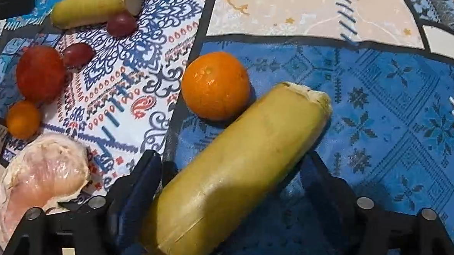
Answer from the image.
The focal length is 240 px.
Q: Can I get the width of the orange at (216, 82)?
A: ~1.4 inches.
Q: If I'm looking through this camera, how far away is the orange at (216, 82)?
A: ~4.7 inches.
